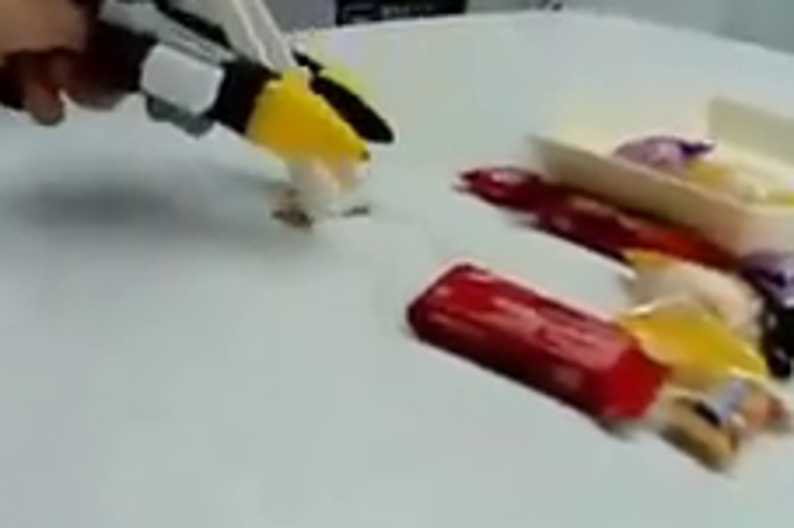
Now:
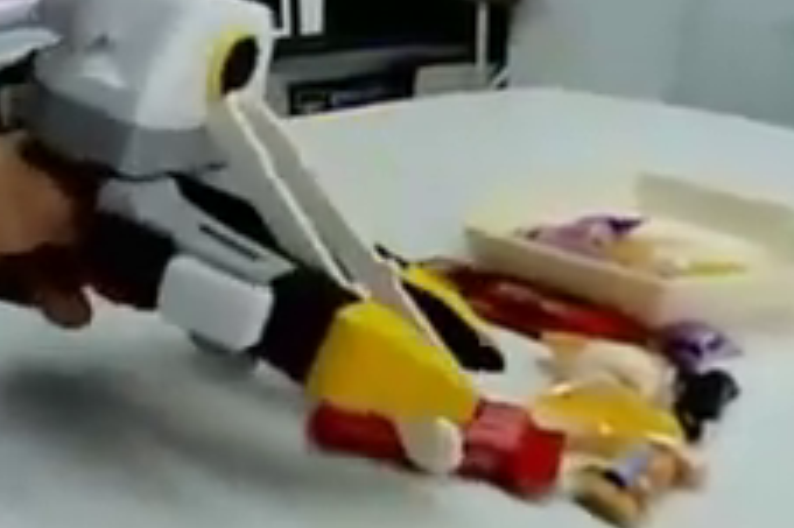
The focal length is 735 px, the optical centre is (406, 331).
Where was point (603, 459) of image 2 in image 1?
[694, 392]
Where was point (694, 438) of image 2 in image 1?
[784, 376]
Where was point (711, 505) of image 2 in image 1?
out of view
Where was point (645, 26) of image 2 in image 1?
out of view
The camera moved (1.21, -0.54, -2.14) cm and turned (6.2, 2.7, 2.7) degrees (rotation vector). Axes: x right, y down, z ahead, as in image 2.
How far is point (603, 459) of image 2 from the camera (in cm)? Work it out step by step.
Match in image 1: (694, 392)
Lens distortion: too large to triangulate
Depth ≈ 22.4 cm
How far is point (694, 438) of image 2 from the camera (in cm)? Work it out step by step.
Match in image 1: (784, 376)
Lens distortion: too large to triangulate
Depth ≈ 24.4 cm
